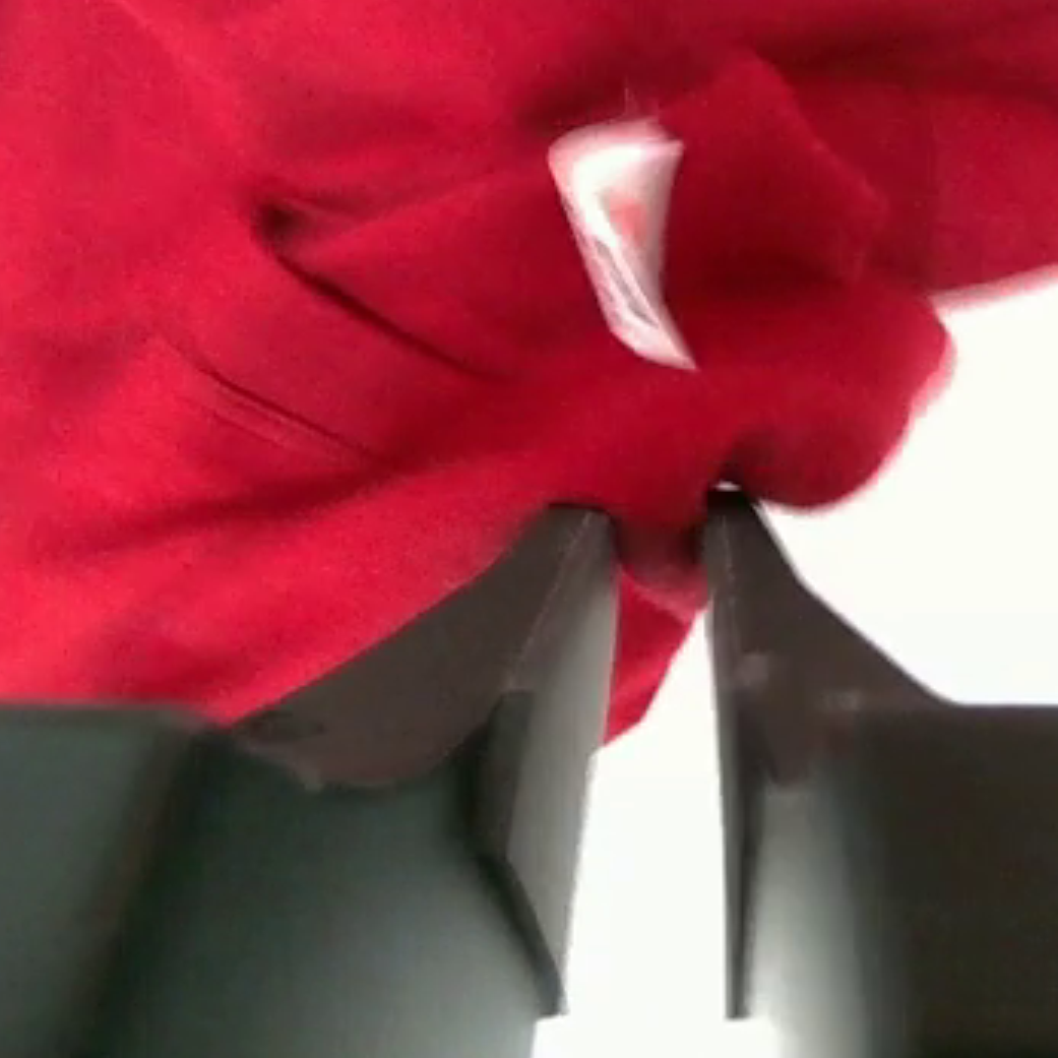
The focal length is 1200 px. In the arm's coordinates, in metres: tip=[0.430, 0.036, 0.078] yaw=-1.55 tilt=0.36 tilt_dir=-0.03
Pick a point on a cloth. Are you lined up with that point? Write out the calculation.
Cloth: pixel (343, 35)
Going straight down, the gripper lands at: (665, 294)
Offset right in the picture ≈ -0.040 m
Offset up in the picture ≈ 0.052 m
Picture right, in the arm's axes = (cos(yaw), sin(yaw)) = (cos(-1.55), sin(-1.55)) = (0.021, -1.000)
Picture up, in the arm's axes = (-sin(yaw), cos(yaw)) = (1.000, 0.021)
Move = offset right × picture right + offset up × picture up = -0.040 × (0.021, -1.000) + 0.052 × (1.000, 0.021) = (0.051, 0.041) m
Goal = tip + move = (0.430, 0.036) + (0.051, 0.041) = (0.481, 0.077) m
Distance to move = √(0.051² + 0.041²) = 0.065 m
Lined up (within 0.02 m)? 0.065 ≥ 0.02, so no
